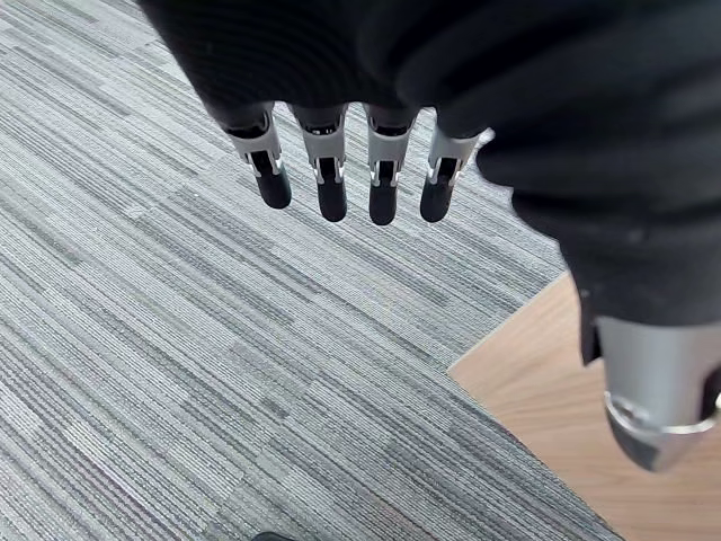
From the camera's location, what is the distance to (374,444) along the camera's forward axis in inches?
20.95

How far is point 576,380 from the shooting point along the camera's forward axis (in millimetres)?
351

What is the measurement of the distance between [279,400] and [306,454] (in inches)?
3.62

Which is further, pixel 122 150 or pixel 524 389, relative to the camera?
pixel 122 150

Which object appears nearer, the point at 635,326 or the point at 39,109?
the point at 635,326

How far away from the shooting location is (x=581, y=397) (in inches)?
14.20

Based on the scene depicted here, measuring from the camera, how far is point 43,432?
0.479m

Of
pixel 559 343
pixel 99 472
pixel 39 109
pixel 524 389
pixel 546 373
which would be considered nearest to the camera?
pixel 559 343

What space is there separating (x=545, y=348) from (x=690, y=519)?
23.9cm

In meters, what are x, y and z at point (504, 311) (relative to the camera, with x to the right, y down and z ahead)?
(0.269, 0.063, 0.684)

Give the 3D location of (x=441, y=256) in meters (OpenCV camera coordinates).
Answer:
(0.152, -0.051, 0.731)

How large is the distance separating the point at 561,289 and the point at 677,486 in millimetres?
249

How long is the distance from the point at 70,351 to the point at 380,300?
1.698 feet

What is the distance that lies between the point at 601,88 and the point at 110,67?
4.087 feet

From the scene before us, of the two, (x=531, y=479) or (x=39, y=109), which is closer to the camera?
(x=531, y=479)

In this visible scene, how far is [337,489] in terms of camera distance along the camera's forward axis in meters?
0.495

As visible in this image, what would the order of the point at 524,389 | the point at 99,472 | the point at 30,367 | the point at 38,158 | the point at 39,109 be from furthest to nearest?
the point at 39,109 > the point at 38,158 > the point at 30,367 > the point at 99,472 > the point at 524,389

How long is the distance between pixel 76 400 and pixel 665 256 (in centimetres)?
69.0

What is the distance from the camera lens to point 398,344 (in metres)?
0.620

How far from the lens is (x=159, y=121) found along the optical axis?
0.823 meters

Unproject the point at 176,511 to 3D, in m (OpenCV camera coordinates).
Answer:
(-0.263, 0.313, 0.458)

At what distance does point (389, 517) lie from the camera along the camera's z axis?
19.16 inches

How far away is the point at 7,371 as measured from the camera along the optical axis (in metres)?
0.511
